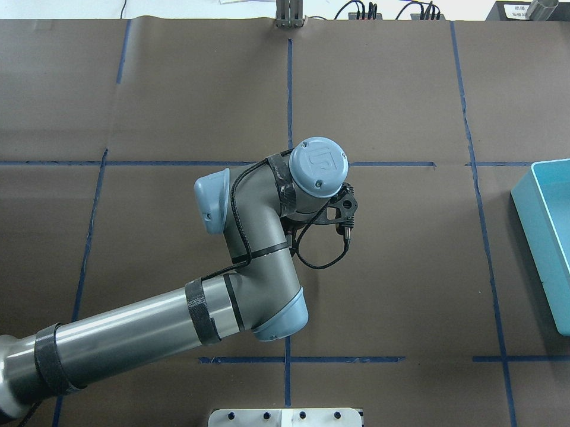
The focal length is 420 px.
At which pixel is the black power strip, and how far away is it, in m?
(431, 13), 1.128 m
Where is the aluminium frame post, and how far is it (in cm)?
(288, 13), 98.8 cm
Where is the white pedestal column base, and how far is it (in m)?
(320, 417), 0.710 m
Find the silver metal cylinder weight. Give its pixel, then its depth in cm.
(540, 10), 107.8 cm
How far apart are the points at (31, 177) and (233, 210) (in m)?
0.625
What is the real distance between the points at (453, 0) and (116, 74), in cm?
95.5
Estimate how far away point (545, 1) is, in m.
1.077
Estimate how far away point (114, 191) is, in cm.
87.1
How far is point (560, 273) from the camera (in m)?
0.743
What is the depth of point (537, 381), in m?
0.749
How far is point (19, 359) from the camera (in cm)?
45.0
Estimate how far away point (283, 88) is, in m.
0.973
